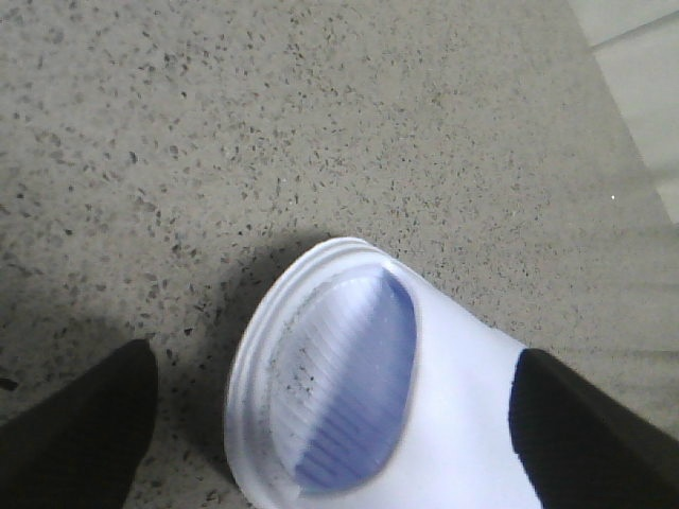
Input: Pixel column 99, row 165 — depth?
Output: 0.143 m
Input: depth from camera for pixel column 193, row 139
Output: 0.165 m
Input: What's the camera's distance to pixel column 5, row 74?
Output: 0.130 m
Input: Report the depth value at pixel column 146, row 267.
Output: 0.149 m
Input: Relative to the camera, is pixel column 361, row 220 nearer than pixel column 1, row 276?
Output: No
